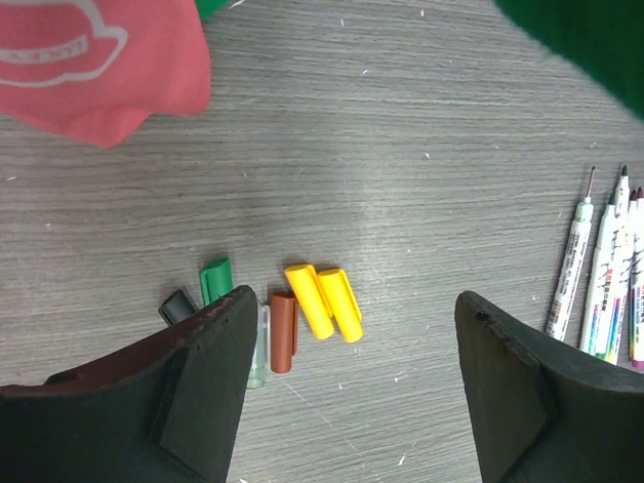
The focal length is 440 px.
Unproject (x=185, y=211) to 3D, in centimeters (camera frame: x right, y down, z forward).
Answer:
(-6.2, -1.4, 20.9)

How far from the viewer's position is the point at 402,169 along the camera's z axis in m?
0.232

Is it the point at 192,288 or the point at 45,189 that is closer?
the point at 45,189

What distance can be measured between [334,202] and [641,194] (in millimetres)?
208

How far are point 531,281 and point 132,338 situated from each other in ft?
0.752

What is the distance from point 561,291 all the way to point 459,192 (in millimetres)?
100

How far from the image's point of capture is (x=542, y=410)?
7.3 cm

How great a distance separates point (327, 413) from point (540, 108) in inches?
8.44

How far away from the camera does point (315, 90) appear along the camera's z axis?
0.213 m

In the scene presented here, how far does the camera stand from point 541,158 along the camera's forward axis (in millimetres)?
254

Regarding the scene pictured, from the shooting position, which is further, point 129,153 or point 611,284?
point 611,284

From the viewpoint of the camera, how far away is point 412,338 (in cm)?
25.5

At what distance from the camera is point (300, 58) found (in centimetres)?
20.8

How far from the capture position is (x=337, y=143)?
0.221 metres

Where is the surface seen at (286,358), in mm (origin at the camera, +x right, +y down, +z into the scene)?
(-17, 59, 227)

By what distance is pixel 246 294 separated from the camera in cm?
13.9

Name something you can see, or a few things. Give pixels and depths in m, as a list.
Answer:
- bench [389,120]: 0.225 m

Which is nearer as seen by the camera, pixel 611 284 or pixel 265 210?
pixel 265 210
